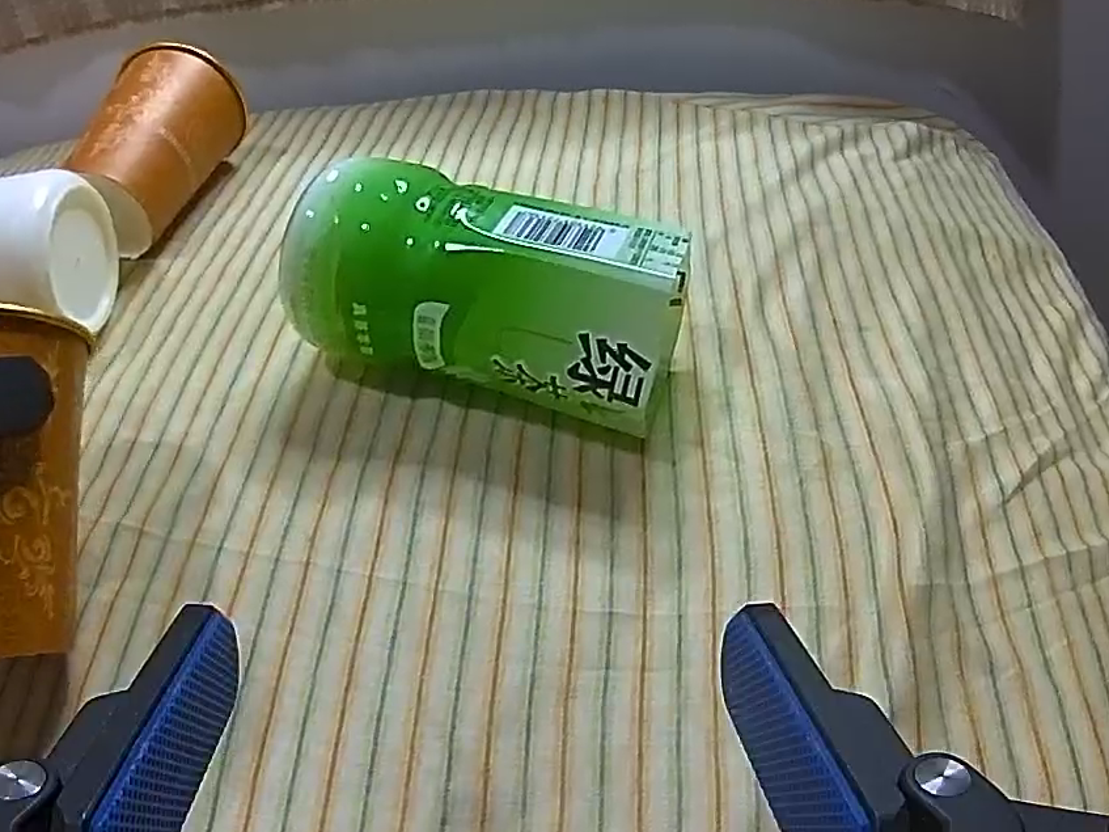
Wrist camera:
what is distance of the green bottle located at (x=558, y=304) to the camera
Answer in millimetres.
Estimated at 213 mm.
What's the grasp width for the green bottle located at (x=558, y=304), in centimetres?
It's about 5.6 cm across.
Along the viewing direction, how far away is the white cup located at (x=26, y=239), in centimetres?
It's roughly 24.2 cm from the lens.
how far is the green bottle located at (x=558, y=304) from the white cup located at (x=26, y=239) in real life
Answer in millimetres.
Around 181 mm.
